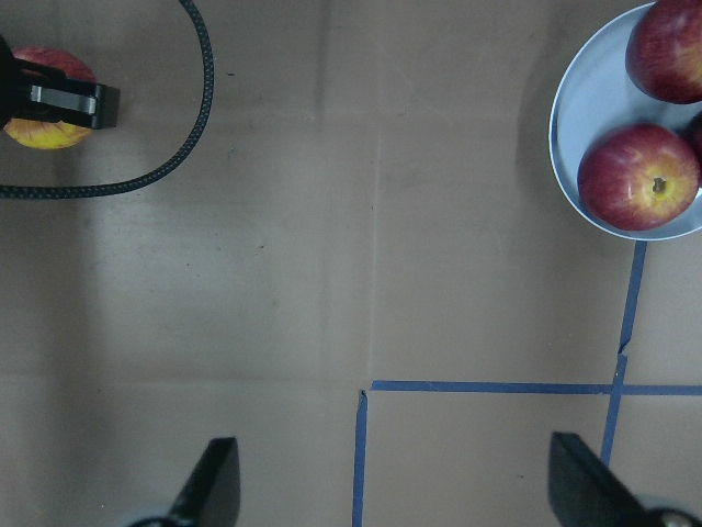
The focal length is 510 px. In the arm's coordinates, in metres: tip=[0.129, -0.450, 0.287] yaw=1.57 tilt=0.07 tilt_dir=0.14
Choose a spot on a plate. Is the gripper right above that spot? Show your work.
Plate: at (598, 99)
Going straight down, the gripper lands at: (365, 273)
Offset right in the image ≈ 0.186 m
Offset up in the image ≈ 0.140 m
Image right, in the arm's axes = (cos(yaw), sin(yaw)) = (cos(1.57), sin(1.57)) = (0.001, 1.000)
Image up, in the arm's axes = (-sin(yaw), cos(yaw)) = (-1.000, 0.001)
Move = offset right × image right + offset up × image up = 0.186 × (0.001, 1.000) + 0.140 × (-1.000, 0.001) = (-0.140, 0.186) m
Target = tip + move = (0.129, -0.450) + (-0.140, 0.186) = (-0.011, -0.264) m
Length of the move = √((-0.140)² + 0.186²) = 0.233 m
Lined up (within 0.02 m)? 0.233 ≥ 0.02, so no
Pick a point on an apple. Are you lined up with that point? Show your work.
Apple: at (640, 170)
Going straight down, the gripper lands at: (365, 273)
Offset right in the image ≈ 0.192 m
Offset up in the image ≈ 0.084 m
Image right, in the arm's axes = (cos(yaw), sin(yaw)) = (cos(1.57), sin(1.57)) = (0.001, 1.000)
Image up, in the arm's axes = (-sin(yaw), cos(yaw)) = (-1.000, 0.001)
Move = offset right × image right + offset up × image up = 0.192 × (0.001, 1.000) + 0.084 × (-1.000, 0.001) = (-0.084, 0.192) m
Target = tip + move = (0.129, -0.450) + (-0.084, 0.192) = (0.045, -0.258) m
Length of the move = √((-0.084)² + 0.192²) = 0.210 m
Lined up (within 0.02 m)? 0.210 ≥ 0.02, so no
